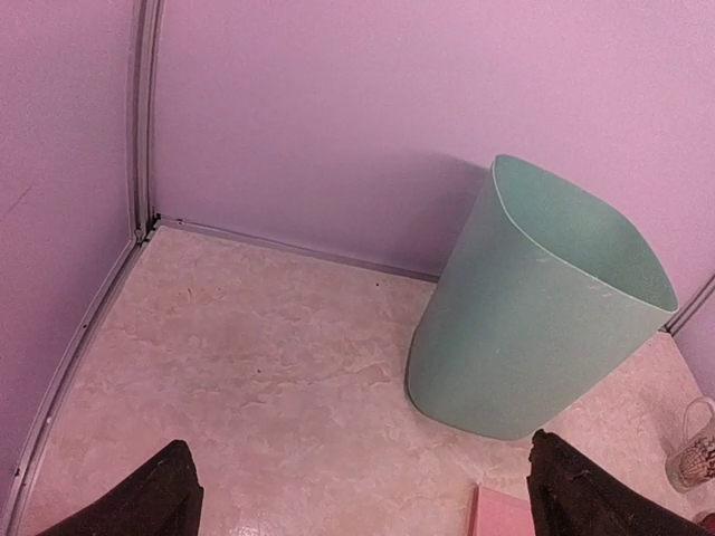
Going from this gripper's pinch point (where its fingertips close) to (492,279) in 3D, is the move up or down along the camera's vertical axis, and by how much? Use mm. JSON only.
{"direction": "up", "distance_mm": 42}

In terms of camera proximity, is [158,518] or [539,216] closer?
[158,518]

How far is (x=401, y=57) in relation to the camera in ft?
1.408

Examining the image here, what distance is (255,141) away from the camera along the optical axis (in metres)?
0.500

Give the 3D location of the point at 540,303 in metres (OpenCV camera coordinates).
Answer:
(0.140, 0.027, 0.283)

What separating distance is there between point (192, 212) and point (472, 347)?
0.457 m

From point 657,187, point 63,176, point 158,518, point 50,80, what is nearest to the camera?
point 158,518

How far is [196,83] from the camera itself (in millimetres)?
440

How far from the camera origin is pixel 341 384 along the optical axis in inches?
17.29

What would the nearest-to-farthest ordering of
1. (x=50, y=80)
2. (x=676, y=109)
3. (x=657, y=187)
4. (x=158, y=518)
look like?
(x=158, y=518), (x=50, y=80), (x=676, y=109), (x=657, y=187)

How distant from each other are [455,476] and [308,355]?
0.219m

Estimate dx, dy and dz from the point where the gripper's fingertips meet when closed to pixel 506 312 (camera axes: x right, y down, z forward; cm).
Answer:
(11.9, -1.6, 21.0)

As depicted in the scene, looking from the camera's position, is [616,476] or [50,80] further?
[616,476]

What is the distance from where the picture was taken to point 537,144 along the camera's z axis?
50.1 cm

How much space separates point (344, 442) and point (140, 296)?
303mm

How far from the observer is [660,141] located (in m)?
0.481

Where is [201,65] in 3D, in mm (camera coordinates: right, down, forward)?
(-197, -256, 425)

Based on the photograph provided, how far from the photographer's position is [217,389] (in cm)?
38.8

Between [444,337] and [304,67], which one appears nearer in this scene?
[444,337]

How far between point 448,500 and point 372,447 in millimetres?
101

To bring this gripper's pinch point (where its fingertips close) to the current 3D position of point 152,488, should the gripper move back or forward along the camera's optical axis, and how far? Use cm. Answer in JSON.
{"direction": "back", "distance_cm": 2.3}

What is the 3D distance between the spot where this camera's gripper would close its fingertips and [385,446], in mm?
330

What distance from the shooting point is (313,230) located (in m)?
0.599

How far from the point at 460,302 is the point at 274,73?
1.137 ft

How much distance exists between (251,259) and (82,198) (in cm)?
25.3

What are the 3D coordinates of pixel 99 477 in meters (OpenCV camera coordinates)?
(-0.238, 0.192, 0.274)

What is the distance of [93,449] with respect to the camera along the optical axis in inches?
11.45
